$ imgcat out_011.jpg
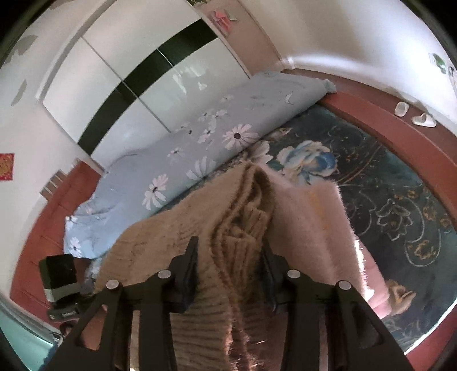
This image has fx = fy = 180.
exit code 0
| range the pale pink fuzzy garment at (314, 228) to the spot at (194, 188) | 59.3 cm |
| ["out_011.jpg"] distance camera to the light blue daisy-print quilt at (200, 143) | 80.0 cm |
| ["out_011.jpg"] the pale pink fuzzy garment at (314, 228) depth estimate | 11.3 cm |
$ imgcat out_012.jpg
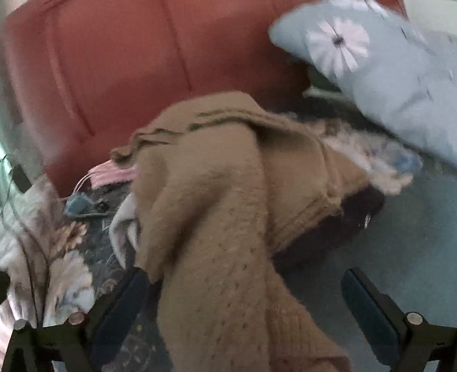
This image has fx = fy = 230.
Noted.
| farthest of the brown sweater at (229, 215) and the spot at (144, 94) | the spot at (144, 94) |
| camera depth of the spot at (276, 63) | 57.1 cm |
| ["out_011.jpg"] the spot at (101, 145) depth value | 166.6 cm |
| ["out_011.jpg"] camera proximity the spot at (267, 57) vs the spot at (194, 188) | the spot at (194, 188) |
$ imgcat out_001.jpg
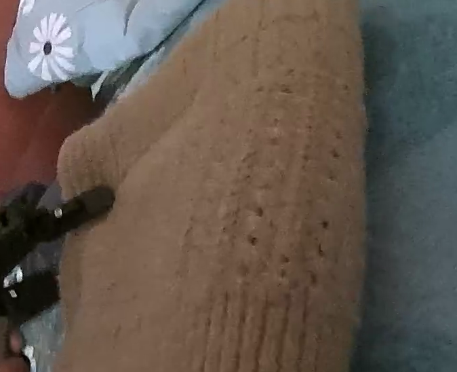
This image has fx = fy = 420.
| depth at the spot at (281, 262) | 10.5 cm |
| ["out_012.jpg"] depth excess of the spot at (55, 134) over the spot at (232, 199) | 30.0 cm |
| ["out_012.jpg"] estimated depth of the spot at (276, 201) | 12.6 cm |
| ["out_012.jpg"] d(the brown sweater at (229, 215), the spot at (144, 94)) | 46.9 cm |
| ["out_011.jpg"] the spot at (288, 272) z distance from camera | 7.8 cm |
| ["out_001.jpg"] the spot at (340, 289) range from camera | 10.5 cm |
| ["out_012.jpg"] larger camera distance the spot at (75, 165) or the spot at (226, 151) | the spot at (75, 165) |
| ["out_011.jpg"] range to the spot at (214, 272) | 8.4 cm |
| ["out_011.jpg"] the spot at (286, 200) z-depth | 12.9 cm |
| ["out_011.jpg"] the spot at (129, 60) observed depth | 113.5 cm |
